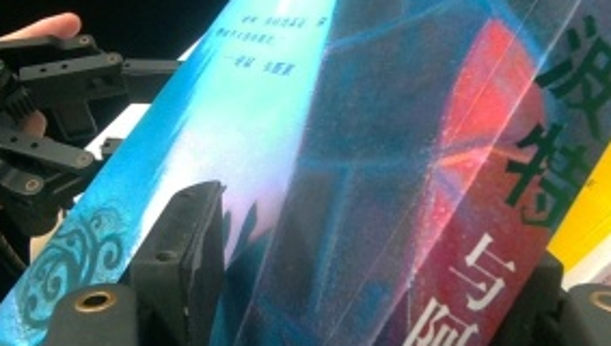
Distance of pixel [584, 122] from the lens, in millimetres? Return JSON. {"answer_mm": 81}
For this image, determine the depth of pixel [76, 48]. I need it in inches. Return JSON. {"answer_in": 9.2}
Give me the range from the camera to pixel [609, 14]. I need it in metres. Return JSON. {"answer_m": 0.077}
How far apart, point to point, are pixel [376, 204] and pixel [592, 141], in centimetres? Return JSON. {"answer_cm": 3.8}
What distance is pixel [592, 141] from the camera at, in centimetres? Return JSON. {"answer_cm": 8.2}
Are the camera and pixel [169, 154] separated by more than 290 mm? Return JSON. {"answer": false}
